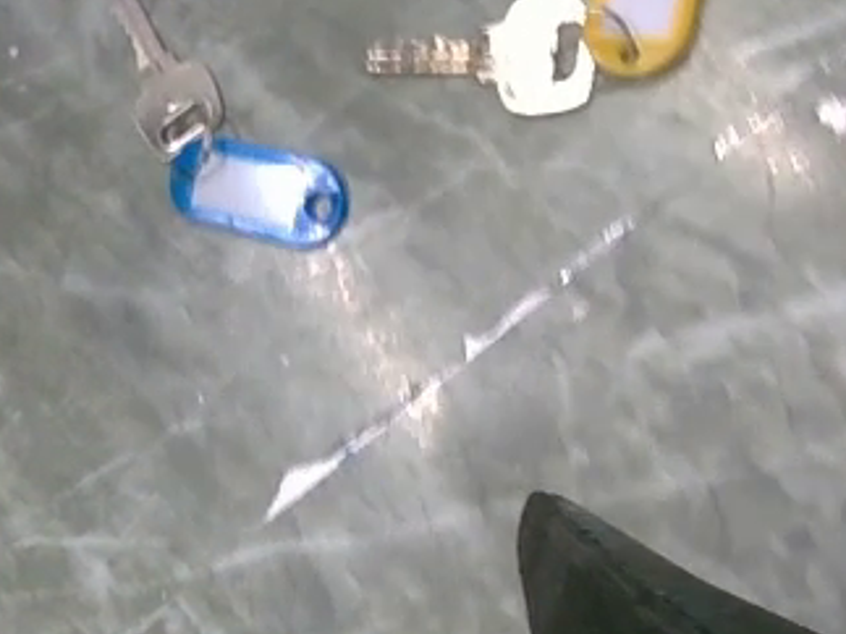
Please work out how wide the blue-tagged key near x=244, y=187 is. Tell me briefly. My estimate is 22 mm.
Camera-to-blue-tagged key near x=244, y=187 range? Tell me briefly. Approximately 257 mm.
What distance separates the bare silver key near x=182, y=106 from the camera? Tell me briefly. 266 mm.
